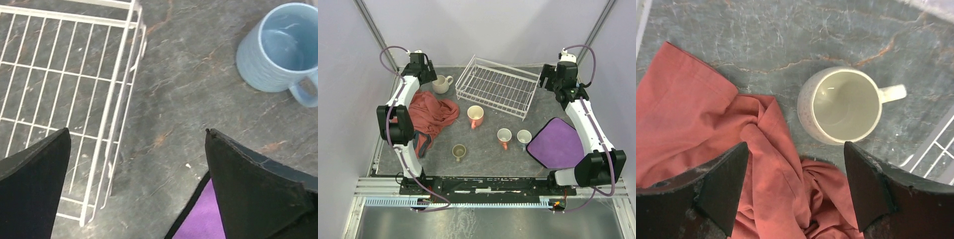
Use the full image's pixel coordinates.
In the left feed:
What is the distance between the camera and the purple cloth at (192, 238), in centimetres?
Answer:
37.1 cm
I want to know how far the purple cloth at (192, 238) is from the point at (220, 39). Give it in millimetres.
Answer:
302 mm
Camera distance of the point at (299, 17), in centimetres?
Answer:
33.7 cm
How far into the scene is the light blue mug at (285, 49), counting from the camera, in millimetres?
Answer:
394 mm
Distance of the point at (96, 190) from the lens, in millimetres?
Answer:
386 mm
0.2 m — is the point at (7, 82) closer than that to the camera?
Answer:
no
